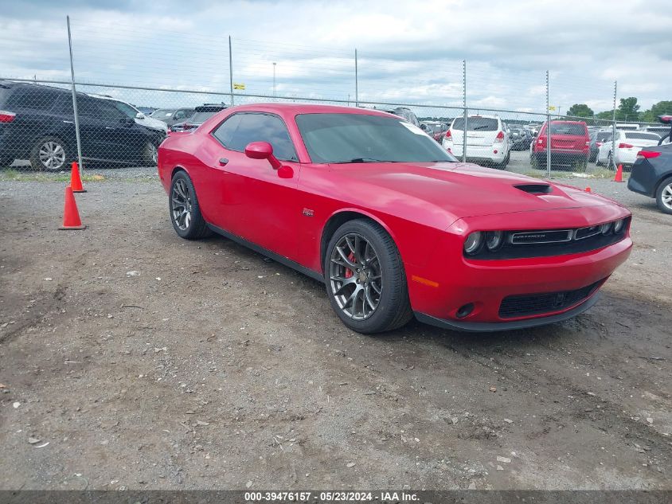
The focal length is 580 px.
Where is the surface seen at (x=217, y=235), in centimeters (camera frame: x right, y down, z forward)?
(-124, -18, 614)

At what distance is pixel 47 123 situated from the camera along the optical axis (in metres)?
10.7

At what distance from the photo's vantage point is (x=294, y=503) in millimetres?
2164

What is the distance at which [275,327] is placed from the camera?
3.81 metres

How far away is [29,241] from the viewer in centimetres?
576

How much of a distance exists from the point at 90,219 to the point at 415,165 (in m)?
4.34

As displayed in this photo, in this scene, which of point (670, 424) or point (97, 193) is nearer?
point (670, 424)

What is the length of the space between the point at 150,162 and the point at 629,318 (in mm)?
11025

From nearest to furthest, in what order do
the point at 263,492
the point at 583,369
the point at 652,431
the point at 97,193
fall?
the point at 263,492 < the point at 652,431 < the point at 583,369 < the point at 97,193

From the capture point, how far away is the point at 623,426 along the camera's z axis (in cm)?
276

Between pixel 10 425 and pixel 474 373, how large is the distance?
7.59 ft

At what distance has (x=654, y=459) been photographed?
8.20 ft

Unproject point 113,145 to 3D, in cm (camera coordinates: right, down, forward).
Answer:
(-455, -218, 1196)

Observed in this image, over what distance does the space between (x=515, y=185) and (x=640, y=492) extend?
1981 mm

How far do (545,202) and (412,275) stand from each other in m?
0.92

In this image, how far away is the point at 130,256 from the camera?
210 inches

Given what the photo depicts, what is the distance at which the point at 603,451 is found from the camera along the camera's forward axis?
2.55 metres

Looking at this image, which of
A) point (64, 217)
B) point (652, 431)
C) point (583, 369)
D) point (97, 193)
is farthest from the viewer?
point (97, 193)

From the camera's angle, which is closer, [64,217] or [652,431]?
[652,431]

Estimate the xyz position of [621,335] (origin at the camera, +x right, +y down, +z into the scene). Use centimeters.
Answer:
(191, 56, 392)

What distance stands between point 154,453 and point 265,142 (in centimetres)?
242

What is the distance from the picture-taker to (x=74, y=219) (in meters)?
6.38

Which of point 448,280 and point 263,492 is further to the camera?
point 448,280
